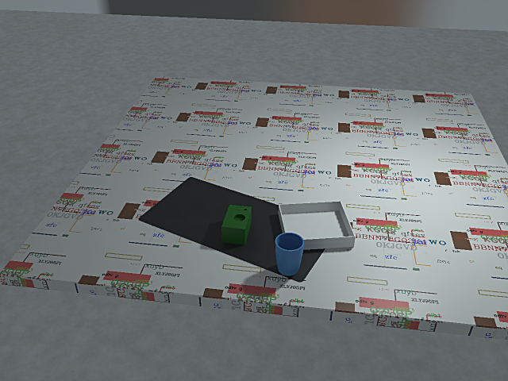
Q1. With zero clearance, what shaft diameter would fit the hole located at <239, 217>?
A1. ~0.024 meters

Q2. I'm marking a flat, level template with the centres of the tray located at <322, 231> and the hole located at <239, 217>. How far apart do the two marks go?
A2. ~0.160 meters

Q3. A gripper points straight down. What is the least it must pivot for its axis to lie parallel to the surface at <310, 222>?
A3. ~90°

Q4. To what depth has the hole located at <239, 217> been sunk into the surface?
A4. ~0.008 meters

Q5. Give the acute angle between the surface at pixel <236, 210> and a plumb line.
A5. ~88°

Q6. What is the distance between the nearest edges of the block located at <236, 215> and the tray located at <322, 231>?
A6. ~0.062 meters

